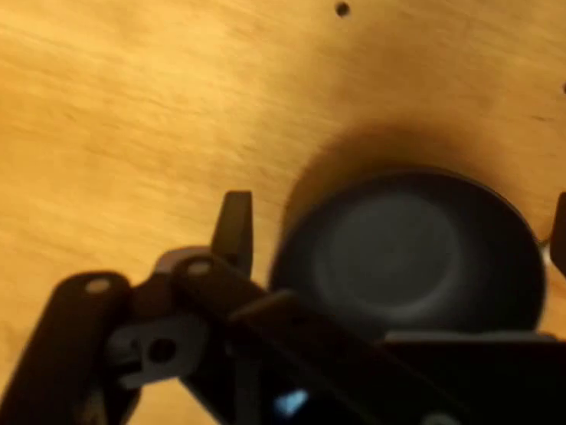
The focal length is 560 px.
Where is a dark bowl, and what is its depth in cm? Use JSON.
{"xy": [409, 257], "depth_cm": 40.4}
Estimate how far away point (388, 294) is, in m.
0.413
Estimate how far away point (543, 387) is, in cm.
8.5
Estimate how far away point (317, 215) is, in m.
0.371
